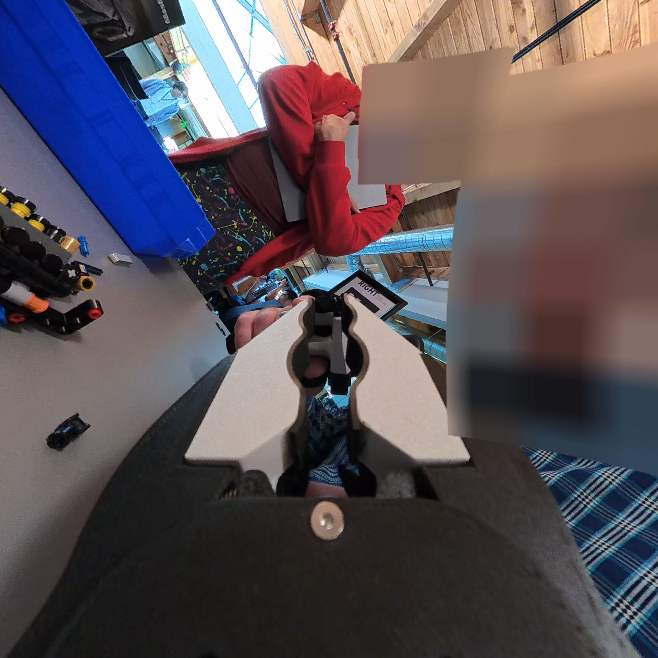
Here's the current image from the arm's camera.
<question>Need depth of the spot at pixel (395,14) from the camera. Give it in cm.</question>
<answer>271.3 centimetres</answer>
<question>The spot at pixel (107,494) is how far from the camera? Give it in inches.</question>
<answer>2.2 inches</answer>
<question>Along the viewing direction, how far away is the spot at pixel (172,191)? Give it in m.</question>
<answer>0.340 metres</answer>
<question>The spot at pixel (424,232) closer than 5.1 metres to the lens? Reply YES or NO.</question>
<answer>YES</answer>
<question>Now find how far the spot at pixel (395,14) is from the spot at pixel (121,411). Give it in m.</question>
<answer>4.122 metres</answer>
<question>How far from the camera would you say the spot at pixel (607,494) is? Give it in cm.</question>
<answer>21.2 centimetres</answer>
